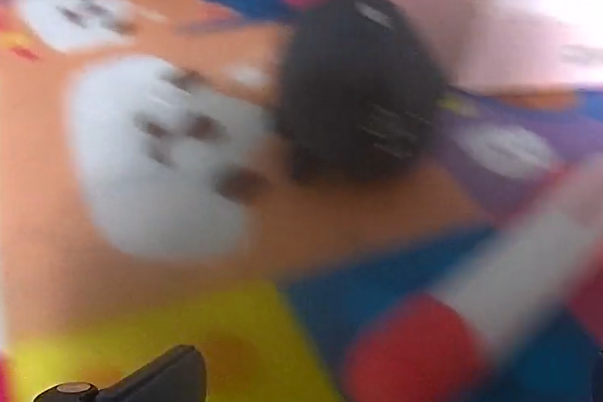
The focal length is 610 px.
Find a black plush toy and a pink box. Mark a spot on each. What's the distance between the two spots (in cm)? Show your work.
Black plush toy: at (363, 87), depth ≈ 22.4 cm
Pink box: at (499, 36), depth ≈ 31.6 cm
Gap across the image ≈ 8.2 cm
Depth gap = 31.6 − 22.4 = 9.2 cm
Distance = √(gap across the image² + depth gap²) = √(8.2² + 9.2²) = 12.3 cm
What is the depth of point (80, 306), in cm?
18.4
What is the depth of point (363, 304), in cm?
21.2
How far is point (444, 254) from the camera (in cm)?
23.8
